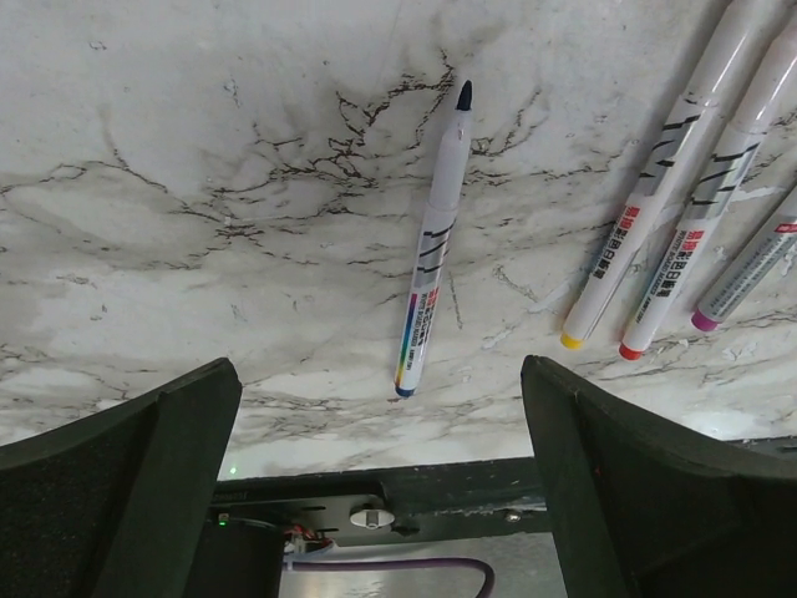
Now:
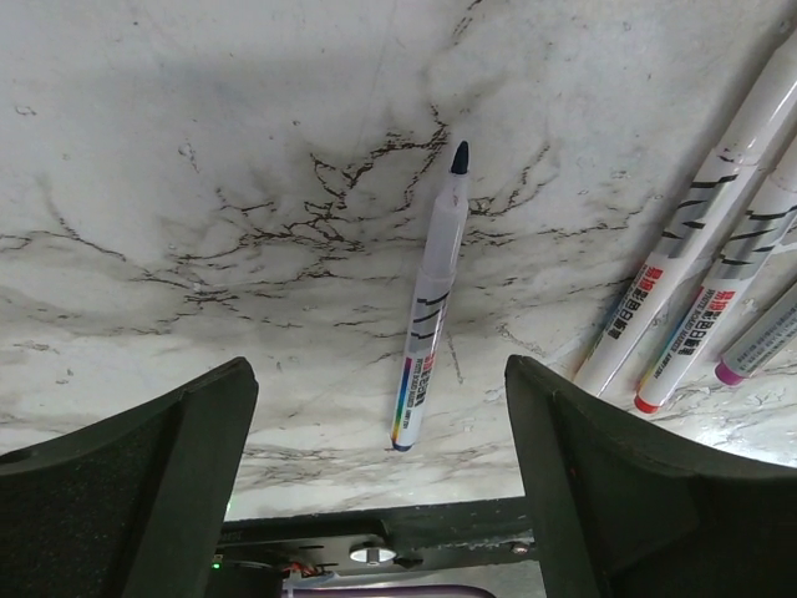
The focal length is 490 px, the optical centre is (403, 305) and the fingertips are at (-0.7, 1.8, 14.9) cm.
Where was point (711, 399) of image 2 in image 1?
[690, 352]
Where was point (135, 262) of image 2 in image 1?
[175, 194]
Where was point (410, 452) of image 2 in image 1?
[411, 403]
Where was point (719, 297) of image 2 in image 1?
[690, 237]
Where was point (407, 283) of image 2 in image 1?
[415, 221]
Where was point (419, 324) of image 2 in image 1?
[425, 258]
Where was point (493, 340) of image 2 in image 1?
[490, 283]
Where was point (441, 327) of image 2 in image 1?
[444, 262]
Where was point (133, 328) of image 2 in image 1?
[167, 262]
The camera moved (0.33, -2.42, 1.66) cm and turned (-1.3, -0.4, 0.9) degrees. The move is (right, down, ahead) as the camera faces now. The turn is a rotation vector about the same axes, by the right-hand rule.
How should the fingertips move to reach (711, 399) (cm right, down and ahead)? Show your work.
Same point in image 1: (690, 352)
Lens distortion: small
Corrected for the turn = (690, 352) rotated by (1.3, 0.4, -0.9) degrees = (695, 336)
Shift in y = 336 − 399 = -63 px
Pixels from centre = 336 − 305 = 31 px
Depth = (focal length × move down − pixels from centre × move ahead) ÷ shift = (490 × (-2.42) − 31 × 1.66) ÷ (-63) = (-1185.8 − 51.46) ÷ (-63) = -1237.26 ÷ (-63) = 19.6 cm
Right of the camera ≈ 12.5 cm
Down from the camera ≈ 3.8 cm
Offset = (right, down, depth) − fingertips = (12.5, 3.8, 19.6) − (-0.7, 1.8, 14.9) = (13.2, 2.0, 4.7) cm
Between the fingers? no
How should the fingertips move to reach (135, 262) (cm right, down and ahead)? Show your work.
Same point in image 1: (175, 194)
Lens distortion: small
Corrected for the turn = (175, 194) rotated by (1.3, 0.4, -0.9) degrees = (176, 186)
Shift in y = 186 − 262 = -76 px
Pixels from centre = 186 − 305 = -119 px
Depth = (focal length × move down − pixels from centre × move ahead) ÷ shift = (490 × (-2.42) − (-119) × 1.66) ÷ (-76) = (-1185.8 − (-197.54)) ÷ (-76) = -988.26 ÷ (-76) = 13.0 cm
Right of the camera = (x − centre x) × depth ÷ focal length = (135 − 403) × 13.0 ÷ 490 = -7.1 cm
Down from the camera = (y − centre y) × depth ÷ focal length = (262 − 305) × 13.0 ÷ 490 = -1.1 cm
Offset = (right, down, depth) − fingertips = (-7.1, -1.1, 13.0) − (-0.7, 1.8, 14.9) = (-6.4, -2.9, -1.9) cm
Between the fingers? no
